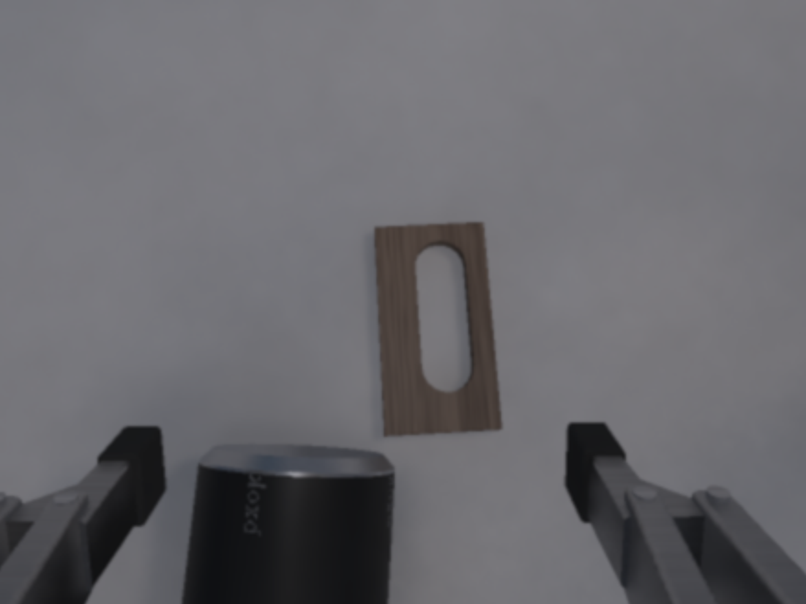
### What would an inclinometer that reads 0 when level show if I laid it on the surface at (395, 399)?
Around 0°

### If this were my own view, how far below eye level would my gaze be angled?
Around 81°

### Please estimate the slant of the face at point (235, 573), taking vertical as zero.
Around 69°

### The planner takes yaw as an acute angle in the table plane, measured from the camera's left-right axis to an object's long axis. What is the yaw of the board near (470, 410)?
Around 87°

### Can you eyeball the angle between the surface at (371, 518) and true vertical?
Around 37°

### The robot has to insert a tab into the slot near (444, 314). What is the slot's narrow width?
Around 0.02 m

